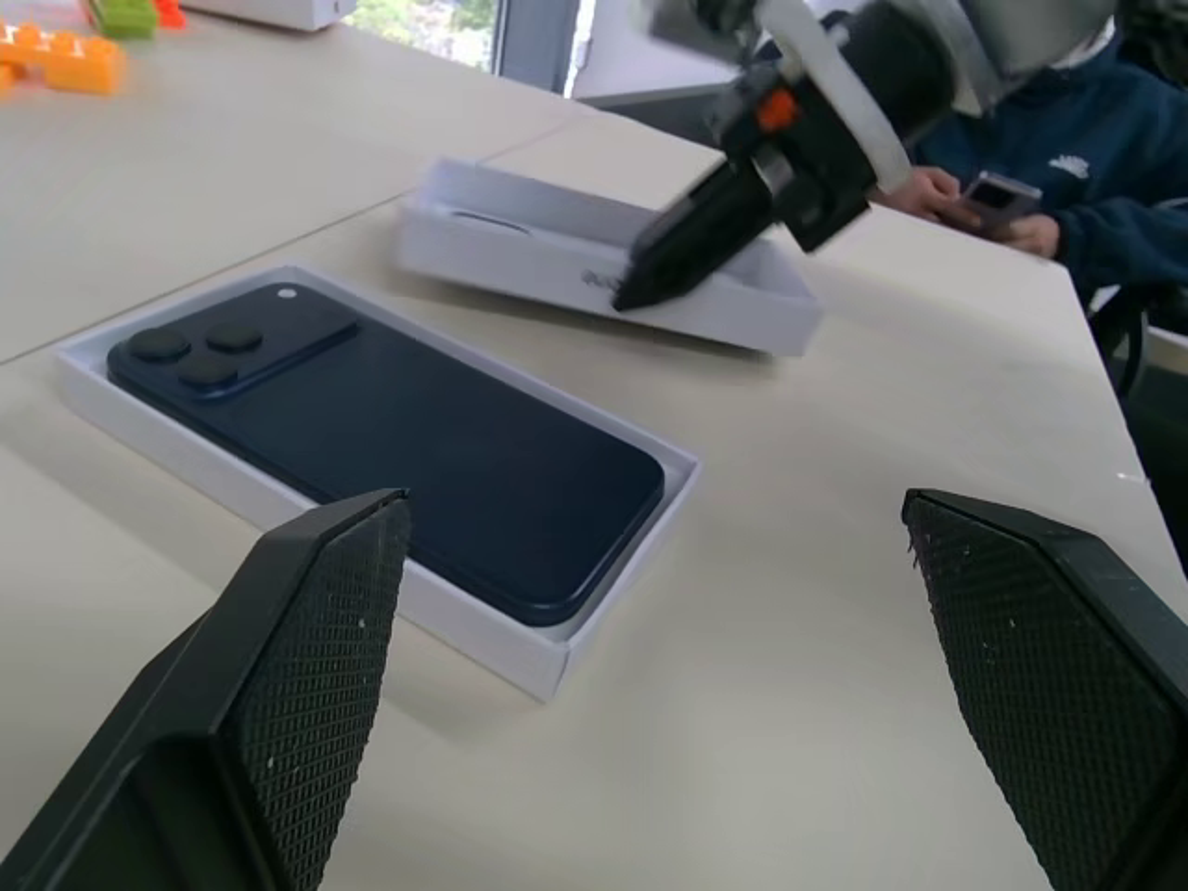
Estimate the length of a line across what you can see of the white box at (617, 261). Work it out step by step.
Physical size ~ 17.7 cm
Opposite edges: (404, 208), (820, 312)
Size in the image = sqrt((820 - 404)**2 + (312 - 208)**2) = 429 px
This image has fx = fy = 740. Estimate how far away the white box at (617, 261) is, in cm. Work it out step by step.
Depth = focal length * physical size / size in the image = 740 * 17.7 / 429 = 30.5 cm
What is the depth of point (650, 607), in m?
0.210
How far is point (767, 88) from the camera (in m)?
0.257
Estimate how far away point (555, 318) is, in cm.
32.3
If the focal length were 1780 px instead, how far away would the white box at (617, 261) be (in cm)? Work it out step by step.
Depth = focal length * physical size / size in the image = 1780 * 17.7 / 429 = 73.4 cm
